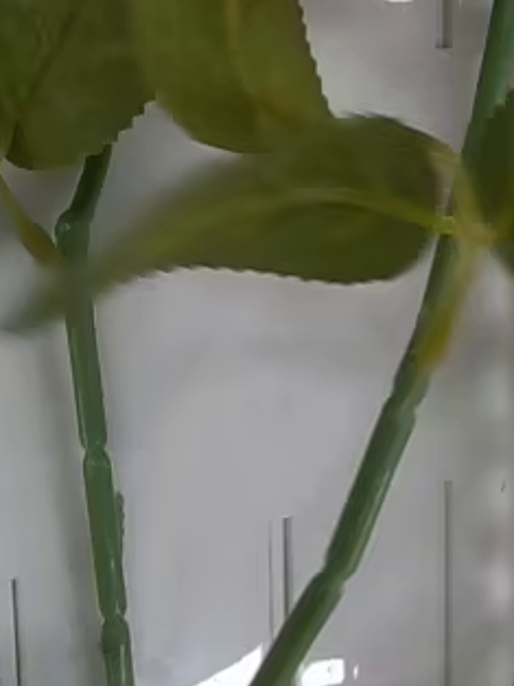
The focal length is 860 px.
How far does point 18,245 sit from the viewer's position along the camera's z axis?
0.520ft

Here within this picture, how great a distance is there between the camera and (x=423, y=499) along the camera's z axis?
20.8 centimetres

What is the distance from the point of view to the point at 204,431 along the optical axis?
177 mm

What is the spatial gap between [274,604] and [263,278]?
0.232 feet

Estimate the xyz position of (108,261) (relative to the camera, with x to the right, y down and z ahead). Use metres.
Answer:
(-0.028, -0.016, 0.161)

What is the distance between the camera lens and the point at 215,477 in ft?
0.592

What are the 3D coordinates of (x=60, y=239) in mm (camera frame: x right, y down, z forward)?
(-37, -19, 157)

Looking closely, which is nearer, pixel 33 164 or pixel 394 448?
pixel 33 164

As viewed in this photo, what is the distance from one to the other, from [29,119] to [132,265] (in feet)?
0.122

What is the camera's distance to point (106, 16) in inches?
4.90

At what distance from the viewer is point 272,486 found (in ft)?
0.613

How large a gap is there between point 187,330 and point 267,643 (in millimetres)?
72

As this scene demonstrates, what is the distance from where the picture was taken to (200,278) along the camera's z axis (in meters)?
0.174

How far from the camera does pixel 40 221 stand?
0.158 meters

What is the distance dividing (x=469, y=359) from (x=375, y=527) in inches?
1.77

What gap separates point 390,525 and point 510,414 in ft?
0.136

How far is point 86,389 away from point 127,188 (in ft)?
0.128

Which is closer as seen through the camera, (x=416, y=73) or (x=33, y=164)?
(x=33, y=164)

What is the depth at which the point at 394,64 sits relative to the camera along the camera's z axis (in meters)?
0.198

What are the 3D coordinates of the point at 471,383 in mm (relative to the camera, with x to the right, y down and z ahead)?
(50, 9, 209)
